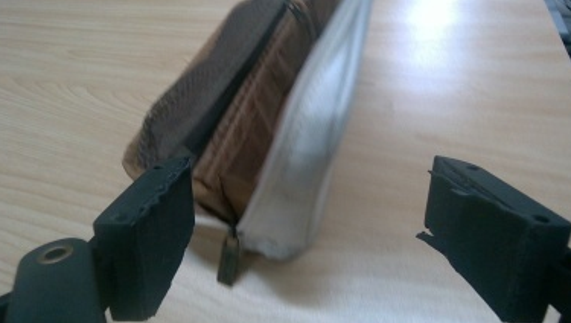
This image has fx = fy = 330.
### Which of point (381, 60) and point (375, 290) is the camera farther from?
point (381, 60)

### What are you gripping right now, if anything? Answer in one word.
Nothing

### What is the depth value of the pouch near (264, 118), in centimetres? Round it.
~18 centimeters

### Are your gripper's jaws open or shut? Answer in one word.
Open

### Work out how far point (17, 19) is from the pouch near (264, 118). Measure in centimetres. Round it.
~45 centimeters

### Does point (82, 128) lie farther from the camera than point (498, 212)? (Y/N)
Y

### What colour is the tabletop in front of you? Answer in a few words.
Light wood beige

